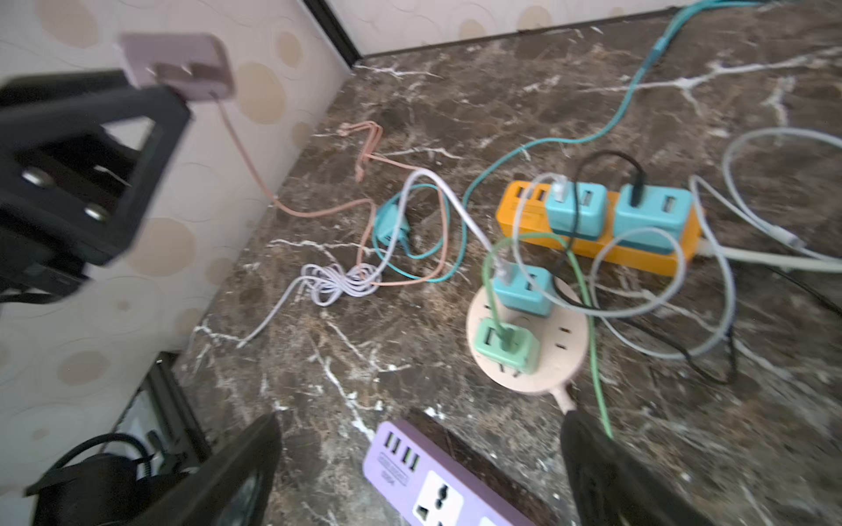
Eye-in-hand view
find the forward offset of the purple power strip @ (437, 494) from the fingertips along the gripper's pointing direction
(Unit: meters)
0.069 meters along the approach axis.
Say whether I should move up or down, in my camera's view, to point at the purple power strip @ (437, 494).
Shift down, then it points at the purple power strip @ (437, 494).
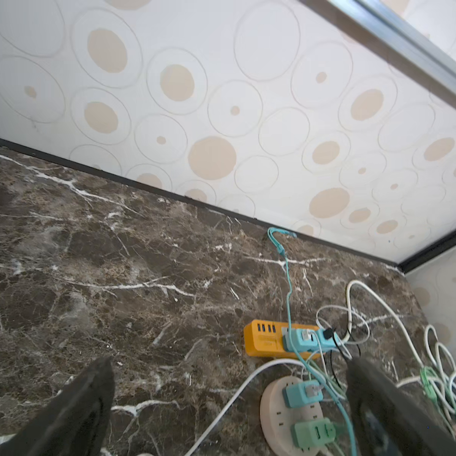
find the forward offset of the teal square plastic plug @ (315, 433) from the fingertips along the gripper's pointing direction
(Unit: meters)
0.128 meters along the approach axis.
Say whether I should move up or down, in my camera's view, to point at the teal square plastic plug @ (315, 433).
Shift down, then it points at the teal square plastic plug @ (315, 433).
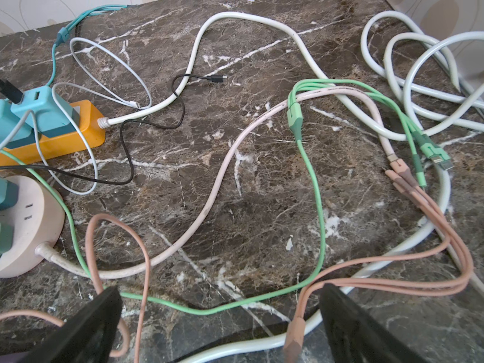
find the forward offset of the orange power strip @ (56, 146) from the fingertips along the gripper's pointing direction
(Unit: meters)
0.186 meters along the approach axis.
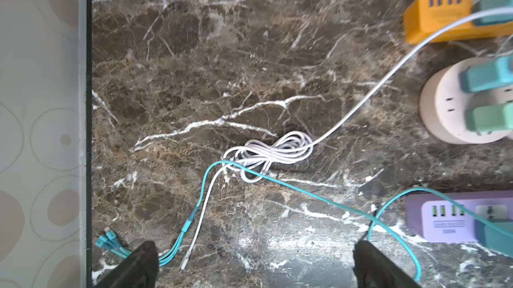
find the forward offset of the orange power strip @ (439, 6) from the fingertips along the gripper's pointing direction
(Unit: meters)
0.229 meters along the approach axis.
